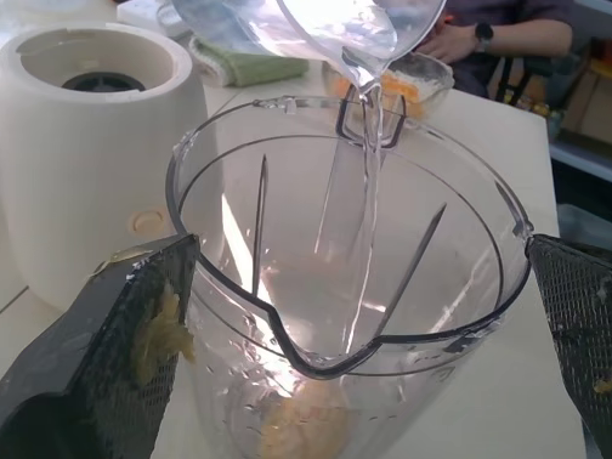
1. Is the point at x=56, y=12 at less than 100 cm from the camera? Write 1 for yes and 0 for no.
1
2. How far back is the point at x=542, y=3 relative to the point at x=158, y=98, as seen by the camera?
77.3 cm
3. Compute the depth of the point at x=60, y=124 in camera coordinates.
23.8 cm
4. am i right that the point at x=249, y=113 is further from camera than the point at x=153, y=259
Write 1 for yes and 0 for no.
1
